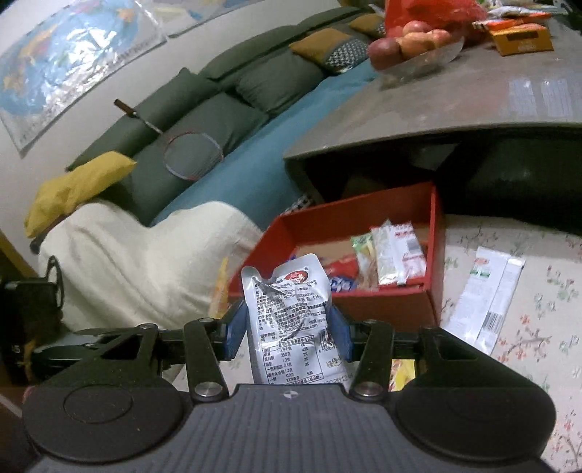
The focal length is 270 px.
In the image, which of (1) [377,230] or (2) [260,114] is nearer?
(1) [377,230]

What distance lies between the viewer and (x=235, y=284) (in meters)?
0.41

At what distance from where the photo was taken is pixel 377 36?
128.0cm

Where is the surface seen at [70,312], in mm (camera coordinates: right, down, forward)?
(-344, 104, 312)

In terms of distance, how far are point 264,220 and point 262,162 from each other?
12.6cm

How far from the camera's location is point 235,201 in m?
0.47

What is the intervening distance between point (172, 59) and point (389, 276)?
62.83 inches

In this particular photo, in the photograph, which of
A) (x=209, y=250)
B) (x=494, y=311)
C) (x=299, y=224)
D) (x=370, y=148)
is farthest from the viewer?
(x=299, y=224)

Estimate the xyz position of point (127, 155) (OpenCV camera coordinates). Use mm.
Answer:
(-648, -363, 904)

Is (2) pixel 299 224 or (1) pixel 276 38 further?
(1) pixel 276 38

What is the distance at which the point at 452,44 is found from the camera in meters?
0.36

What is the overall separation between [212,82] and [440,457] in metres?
1.43

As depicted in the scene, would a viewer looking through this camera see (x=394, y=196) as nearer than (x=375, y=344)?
No

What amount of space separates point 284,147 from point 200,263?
286 mm

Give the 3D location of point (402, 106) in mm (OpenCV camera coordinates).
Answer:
(171, -212, 349)

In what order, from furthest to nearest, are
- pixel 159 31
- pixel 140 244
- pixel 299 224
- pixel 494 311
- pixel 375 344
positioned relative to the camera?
pixel 159 31
pixel 140 244
pixel 299 224
pixel 494 311
pixel 375 344

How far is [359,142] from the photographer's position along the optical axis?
0.34 metres

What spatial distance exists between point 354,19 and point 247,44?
960 millimetres

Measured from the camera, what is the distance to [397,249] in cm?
31.4

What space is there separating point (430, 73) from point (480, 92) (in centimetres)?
22.5

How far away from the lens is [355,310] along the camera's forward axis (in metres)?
0.26

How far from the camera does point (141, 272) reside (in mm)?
404

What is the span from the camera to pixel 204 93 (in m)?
1.07
